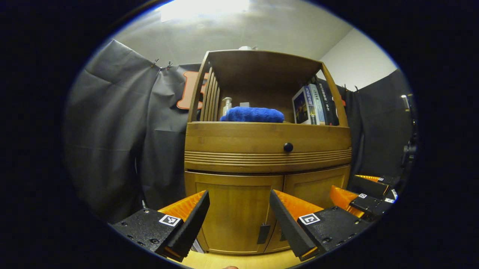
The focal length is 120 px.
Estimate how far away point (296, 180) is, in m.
0.274
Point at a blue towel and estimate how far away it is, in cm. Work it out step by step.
Position in the image: (238, 114)
Edges: (226, 113), (283, 115)
Apparent size = sqrt((283 - 226)^2 + (115 - 113)^2) = 57 px
True size: about 17.1 cm
Distance from the camera = focal length * true size / apparent size = 120 * 17.1 / 57 = 36.0 cm
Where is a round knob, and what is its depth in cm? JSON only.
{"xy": [288, 146], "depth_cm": 27.4}
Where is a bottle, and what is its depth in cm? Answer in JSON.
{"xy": [226, 99], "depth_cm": 55.7}
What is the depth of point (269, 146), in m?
0.286
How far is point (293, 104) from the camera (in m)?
0.608
